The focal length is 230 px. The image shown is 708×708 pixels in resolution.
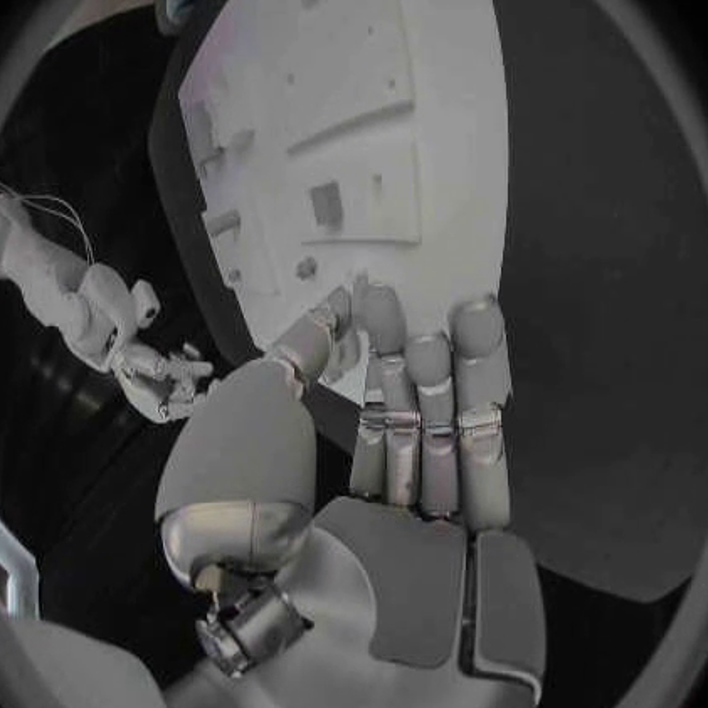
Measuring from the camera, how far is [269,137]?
163mm

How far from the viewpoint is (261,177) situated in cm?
19.2

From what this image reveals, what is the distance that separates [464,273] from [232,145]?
0.814 feet

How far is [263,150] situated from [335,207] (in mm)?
108

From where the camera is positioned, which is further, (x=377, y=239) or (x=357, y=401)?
(x=357, y=401)

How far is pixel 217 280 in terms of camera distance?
0.40 meters

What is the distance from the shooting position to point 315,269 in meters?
0.21

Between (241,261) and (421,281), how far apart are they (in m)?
0.23

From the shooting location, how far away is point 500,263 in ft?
0.38

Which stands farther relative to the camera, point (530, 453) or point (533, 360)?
point (530, 453)

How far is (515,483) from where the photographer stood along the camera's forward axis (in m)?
0.19

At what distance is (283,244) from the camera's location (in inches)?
8.64

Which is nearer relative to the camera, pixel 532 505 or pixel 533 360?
pixel 533 360

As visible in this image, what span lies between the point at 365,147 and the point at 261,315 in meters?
0.26

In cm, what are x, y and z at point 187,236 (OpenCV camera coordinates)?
(-37.0, -21.8, 40.4)

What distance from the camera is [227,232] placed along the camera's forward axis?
25.5cm

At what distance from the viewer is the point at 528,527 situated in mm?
195

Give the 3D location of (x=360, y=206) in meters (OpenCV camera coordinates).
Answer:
(0.005, -0.082, 0.145)

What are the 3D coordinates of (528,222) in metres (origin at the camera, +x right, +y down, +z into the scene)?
(0.098, -0.060, 0.098)

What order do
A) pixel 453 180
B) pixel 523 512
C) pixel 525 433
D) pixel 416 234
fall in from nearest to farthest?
pixel 453 180 < pixel 416 234 < pixel 525 433 < pixel 523 512

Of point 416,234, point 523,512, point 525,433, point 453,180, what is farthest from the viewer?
point 523,512

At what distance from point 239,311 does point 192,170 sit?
0.743ft

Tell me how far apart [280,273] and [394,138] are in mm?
174
